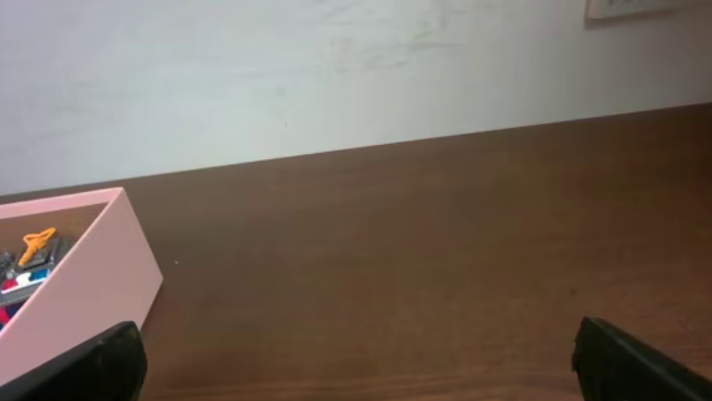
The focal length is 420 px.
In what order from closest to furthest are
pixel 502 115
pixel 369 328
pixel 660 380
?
pixel 660 380
pixel 369 328
pixel 502 115

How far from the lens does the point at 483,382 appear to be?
28.0 centimetres

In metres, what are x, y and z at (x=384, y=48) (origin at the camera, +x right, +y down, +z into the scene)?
(0.038, -0.205, 0.567)

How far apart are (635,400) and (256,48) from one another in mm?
568

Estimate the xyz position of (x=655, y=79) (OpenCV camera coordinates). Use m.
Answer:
(0.431, -0.175, 0.608)

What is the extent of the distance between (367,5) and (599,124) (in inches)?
14.45

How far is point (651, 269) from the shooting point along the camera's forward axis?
1.148ft

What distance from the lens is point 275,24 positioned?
543 millimetres

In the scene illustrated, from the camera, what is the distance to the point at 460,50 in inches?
22.60

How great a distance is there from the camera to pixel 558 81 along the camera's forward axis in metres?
0.602

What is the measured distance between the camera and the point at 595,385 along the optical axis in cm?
8.7

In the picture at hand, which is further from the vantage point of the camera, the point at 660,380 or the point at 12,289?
the point at 12,289

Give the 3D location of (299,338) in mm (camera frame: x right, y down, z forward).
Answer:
(-44, 107, 329)

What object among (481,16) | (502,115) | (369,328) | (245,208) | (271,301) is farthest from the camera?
(502,115)

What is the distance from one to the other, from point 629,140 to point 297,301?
475mm

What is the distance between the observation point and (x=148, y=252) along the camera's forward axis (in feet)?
1.280

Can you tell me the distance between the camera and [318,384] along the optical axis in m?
0.293

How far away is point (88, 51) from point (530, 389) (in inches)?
24.68

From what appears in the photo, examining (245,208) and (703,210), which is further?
(245,208)

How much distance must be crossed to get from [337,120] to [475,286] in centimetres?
34.3

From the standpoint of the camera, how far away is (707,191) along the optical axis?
1.424ft

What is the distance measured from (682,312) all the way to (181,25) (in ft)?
1.971

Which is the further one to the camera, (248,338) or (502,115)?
(502,115)
